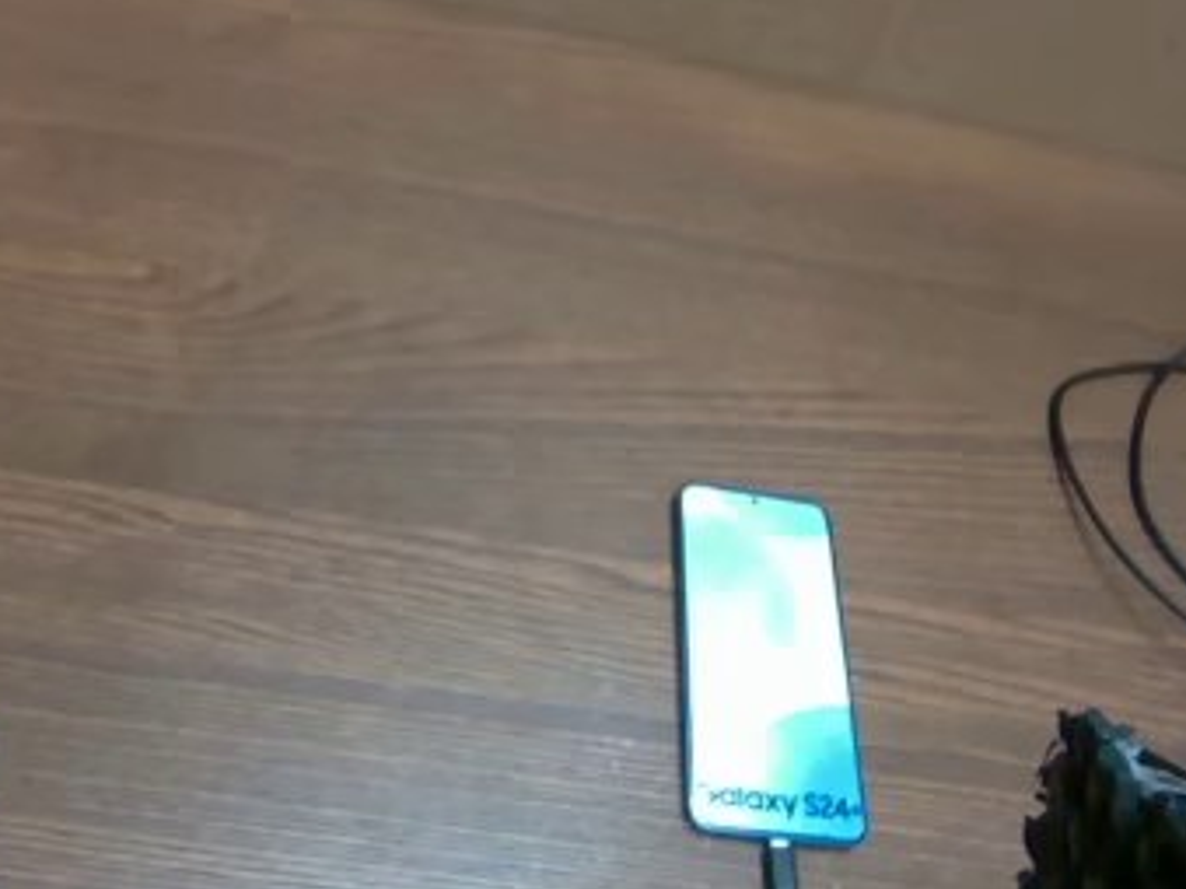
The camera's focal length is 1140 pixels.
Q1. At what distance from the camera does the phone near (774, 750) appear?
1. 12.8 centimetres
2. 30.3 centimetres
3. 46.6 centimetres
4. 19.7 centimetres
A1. 3

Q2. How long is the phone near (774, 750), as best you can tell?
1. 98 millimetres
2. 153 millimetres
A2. 2

